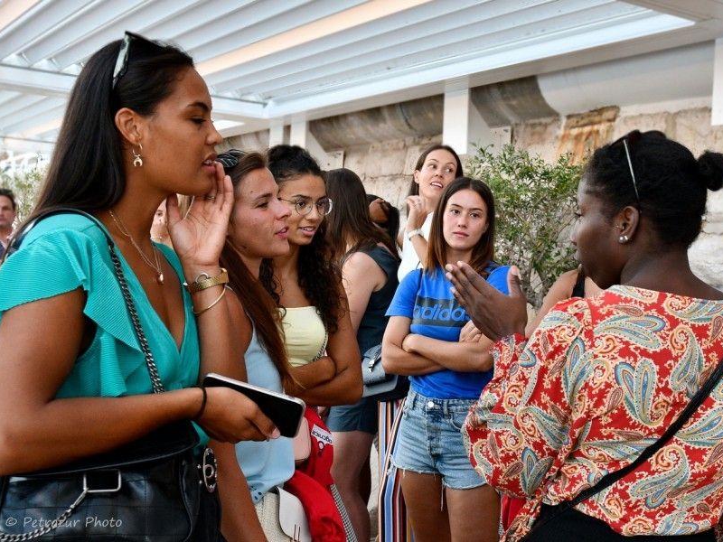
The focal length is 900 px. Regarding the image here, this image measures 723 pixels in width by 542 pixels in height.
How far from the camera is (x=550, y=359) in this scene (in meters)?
1.98

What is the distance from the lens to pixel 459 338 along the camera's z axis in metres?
3.70

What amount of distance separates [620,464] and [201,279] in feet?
3.34

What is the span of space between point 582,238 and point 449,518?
1843 mm

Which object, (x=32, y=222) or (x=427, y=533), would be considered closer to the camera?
(x=32, y=222)

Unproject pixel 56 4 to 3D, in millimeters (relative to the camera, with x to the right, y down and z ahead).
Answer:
(-2025, -1773, 5983)

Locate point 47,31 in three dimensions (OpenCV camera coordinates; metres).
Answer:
(-2.21, -1.69, 6.33)

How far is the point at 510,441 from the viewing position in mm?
2067

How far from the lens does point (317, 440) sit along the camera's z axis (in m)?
2.72

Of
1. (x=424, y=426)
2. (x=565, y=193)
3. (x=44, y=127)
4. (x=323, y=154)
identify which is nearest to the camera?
(x=424, y=426)

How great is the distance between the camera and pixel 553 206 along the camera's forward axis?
5.14 metres

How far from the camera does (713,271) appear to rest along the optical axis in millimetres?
4802

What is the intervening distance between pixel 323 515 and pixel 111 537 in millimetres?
968

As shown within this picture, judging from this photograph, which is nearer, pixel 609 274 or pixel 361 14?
pixel 609 274

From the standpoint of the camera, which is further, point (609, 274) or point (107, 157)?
point (609, 274)

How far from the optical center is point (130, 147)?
5.94 feet

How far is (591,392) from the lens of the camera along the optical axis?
193cm

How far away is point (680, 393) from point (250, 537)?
1036mm

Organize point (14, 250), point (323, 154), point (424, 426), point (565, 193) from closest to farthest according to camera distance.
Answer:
point (14, 250) → point (424, 426) → point (565, 193) → point (323, 154)

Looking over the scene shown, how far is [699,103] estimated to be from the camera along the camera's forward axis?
501cm

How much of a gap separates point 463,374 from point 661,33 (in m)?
2.16

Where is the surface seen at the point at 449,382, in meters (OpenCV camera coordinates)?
(0.36, 0.46, 3.68)

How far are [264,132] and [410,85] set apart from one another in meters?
2.87
